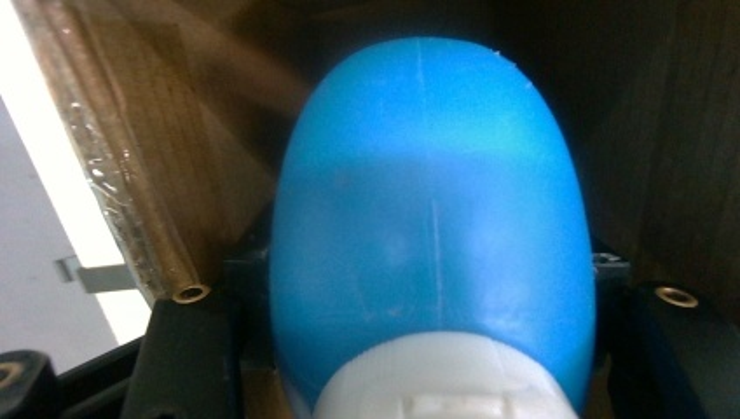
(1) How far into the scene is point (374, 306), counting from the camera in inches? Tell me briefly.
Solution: Roughly 2.6 inches from the viewpoint.
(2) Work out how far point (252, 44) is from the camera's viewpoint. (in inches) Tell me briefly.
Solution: Depth: 4.2 inches.
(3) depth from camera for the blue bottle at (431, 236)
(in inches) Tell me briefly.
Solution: Somewhere near 2.6 inches.
